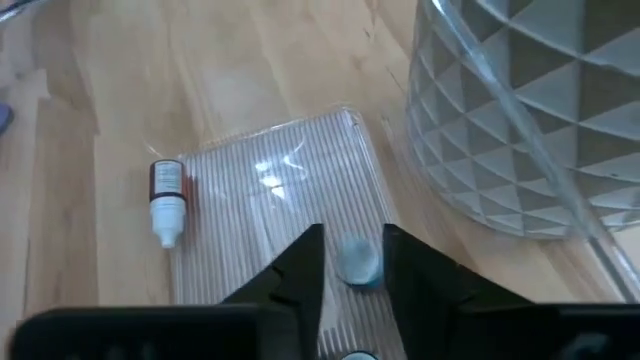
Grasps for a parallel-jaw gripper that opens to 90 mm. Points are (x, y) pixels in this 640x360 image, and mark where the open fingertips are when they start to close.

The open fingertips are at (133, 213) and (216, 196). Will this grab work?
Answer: Yes

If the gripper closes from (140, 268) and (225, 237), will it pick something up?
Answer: No

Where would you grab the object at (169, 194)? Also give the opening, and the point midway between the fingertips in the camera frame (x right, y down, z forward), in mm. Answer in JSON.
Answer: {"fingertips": [[144, 213], [206, 198]], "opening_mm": 38, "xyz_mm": [-86, 15, 185]}

